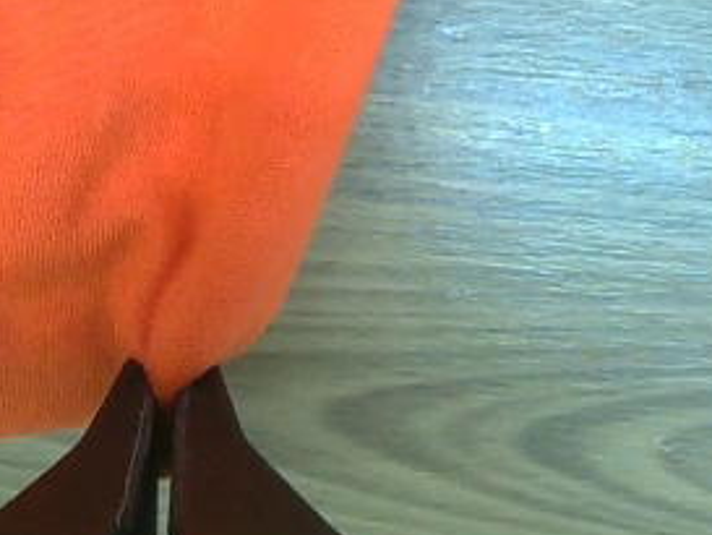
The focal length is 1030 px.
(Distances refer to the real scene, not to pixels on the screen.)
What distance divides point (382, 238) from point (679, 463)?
60 mm

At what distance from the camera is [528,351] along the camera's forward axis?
0.499 feet

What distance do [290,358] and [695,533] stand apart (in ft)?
0.235

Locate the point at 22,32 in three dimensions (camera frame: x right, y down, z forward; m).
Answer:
(-0.041, -0.029, 0.121)

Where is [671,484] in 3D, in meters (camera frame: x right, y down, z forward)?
(0.048, 0.033, 0.165)

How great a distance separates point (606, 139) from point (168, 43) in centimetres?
5.8

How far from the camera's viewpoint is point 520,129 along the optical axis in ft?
0.445

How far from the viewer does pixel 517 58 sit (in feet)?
0.431

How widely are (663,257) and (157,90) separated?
0.072m

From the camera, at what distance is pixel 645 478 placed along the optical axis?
0.540 ft

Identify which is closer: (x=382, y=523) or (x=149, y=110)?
(x=149, y=110)

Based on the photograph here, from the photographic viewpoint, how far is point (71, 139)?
0.416 ft

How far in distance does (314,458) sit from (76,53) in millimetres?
72

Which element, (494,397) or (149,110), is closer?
(149,110)

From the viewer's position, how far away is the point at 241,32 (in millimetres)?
123

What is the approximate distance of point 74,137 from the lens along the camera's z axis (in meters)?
0.127

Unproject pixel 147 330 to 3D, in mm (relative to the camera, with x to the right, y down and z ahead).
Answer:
(-29, 9, 140)

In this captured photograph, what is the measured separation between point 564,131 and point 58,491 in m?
0.079

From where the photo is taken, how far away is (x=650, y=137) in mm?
138

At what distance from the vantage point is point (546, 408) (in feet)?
0.515
